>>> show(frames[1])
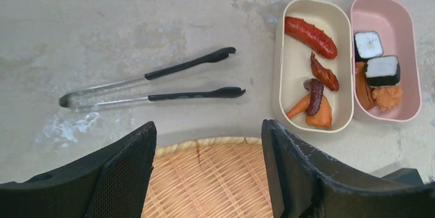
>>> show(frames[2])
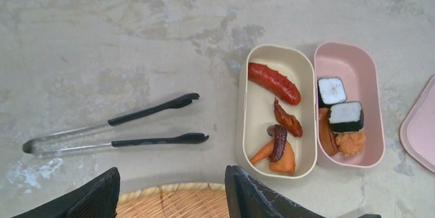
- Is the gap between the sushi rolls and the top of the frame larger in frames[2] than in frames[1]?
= yes
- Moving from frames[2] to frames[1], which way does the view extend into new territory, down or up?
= down
